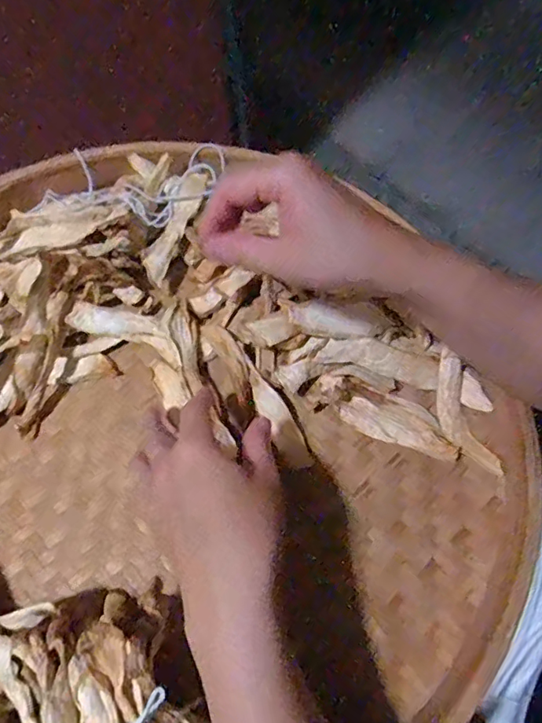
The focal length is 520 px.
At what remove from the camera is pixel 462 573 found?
0.39m

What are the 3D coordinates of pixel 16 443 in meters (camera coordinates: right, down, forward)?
(-0.209, 0.067, 0.422)

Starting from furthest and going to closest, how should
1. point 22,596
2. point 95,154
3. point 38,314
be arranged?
1. point 95,154
2. point 38,314
3. point 22,596

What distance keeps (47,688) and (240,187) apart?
0.971ft

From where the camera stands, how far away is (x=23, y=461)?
414 millimetres

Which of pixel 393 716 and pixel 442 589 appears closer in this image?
pixel 393 716

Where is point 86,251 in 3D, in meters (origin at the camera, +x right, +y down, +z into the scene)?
(-0.157, -0.093, 0.438)

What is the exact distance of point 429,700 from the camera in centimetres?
34.3

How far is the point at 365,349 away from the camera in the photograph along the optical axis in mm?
407

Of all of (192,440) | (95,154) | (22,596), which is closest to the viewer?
(192,440)

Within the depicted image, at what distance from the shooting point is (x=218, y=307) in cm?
44.6

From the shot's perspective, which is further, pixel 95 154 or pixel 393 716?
pixel 95 154

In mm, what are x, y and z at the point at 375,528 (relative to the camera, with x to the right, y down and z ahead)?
(80, 129, 397)

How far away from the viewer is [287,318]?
0.42 meters

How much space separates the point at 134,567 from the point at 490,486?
27.9 centimetres

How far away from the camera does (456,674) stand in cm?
35.4

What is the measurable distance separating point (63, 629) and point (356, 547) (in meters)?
0.21

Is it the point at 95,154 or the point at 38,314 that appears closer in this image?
the point at 38,314

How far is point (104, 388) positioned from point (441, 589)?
30.7cm

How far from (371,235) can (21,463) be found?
0.32m

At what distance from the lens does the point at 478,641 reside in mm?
366

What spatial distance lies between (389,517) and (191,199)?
31.8 cm

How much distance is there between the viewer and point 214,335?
426mm
